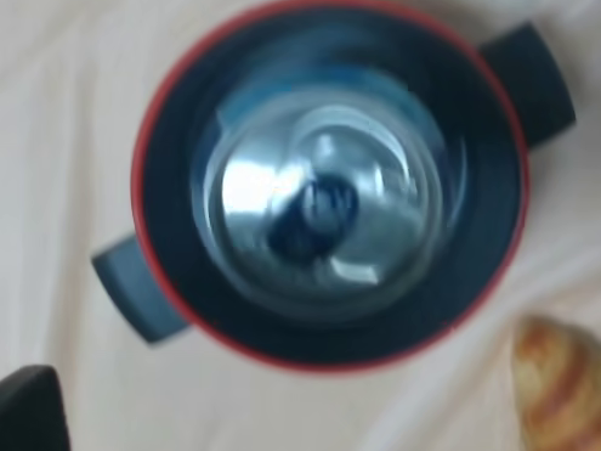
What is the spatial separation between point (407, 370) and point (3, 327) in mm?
195

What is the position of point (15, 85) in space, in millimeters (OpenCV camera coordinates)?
(-127, -62, 336)

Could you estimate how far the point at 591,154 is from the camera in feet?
1.110

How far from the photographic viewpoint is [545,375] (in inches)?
13.23

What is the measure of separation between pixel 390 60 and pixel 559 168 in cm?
9.7

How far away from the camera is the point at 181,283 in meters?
0.290

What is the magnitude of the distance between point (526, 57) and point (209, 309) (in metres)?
0.157

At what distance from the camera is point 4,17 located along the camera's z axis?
0.330 m

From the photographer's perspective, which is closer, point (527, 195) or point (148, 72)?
point (527, 195)

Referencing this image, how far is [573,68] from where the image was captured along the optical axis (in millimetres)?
330

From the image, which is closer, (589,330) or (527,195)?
(527,195)

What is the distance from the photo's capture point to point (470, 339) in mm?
359

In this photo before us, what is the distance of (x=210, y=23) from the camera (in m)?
0.329

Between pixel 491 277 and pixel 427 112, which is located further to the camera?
pixel 427 112

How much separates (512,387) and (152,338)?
0.180m

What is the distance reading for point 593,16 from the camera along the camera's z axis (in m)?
0.325

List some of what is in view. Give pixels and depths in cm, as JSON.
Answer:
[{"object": "pot", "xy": [160, 130], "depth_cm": 28.3}]

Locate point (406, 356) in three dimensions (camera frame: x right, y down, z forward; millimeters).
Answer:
(42, 52, 293)
